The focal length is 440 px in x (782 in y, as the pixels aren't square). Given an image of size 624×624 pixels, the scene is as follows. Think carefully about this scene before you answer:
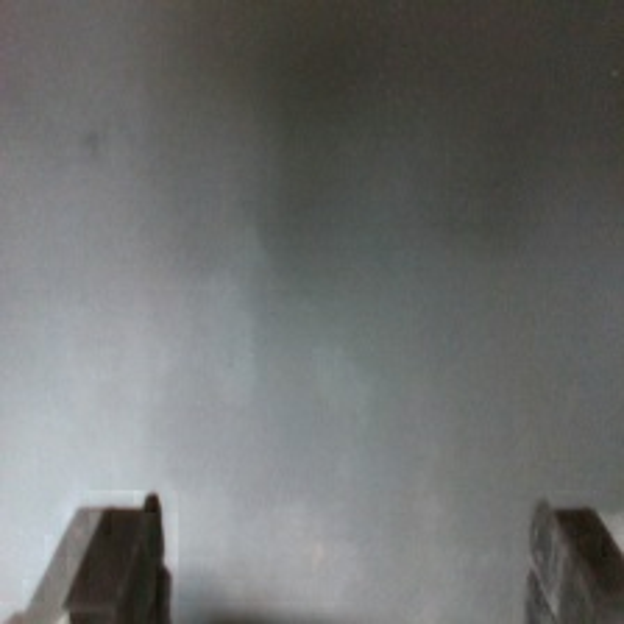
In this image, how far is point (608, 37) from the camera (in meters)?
0.113

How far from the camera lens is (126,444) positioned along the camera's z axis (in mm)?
124

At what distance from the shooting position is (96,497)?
12.6 cm

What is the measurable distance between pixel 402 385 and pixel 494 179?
40 millimetres

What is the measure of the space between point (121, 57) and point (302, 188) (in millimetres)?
48

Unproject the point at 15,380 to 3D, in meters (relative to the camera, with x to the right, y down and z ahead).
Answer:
(-0.082, 0.011, 0.120)

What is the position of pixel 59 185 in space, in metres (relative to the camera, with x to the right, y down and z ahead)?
(-0.066, -0.018, 0.113)

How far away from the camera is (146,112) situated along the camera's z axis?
0.112 meters

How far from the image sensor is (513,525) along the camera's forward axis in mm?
131

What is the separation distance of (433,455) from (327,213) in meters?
0.050

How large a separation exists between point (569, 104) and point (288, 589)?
109mm

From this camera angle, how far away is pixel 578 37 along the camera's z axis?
0.370ft

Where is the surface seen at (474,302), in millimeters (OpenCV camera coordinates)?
(44, -1, 121)

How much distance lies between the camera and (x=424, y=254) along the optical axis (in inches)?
4.67

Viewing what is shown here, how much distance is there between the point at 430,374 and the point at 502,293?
2.3cm

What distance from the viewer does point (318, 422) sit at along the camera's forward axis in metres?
0.125

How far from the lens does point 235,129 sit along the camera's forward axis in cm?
11.3
